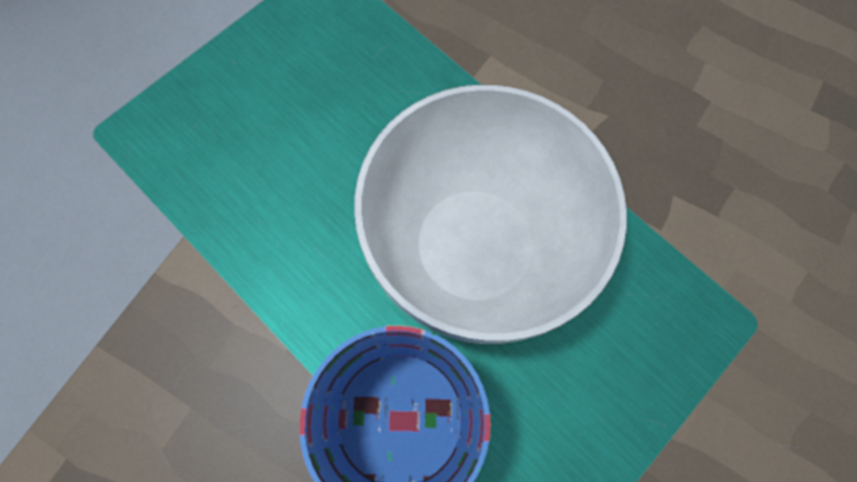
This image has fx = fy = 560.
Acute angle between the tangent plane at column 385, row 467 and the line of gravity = 90 deg
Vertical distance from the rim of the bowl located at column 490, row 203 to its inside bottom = 9.2 cm
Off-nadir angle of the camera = 17 deg
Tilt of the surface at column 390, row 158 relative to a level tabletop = 81 deg
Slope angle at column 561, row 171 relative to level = 69 deg
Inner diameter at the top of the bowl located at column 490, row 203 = 16.7 cm
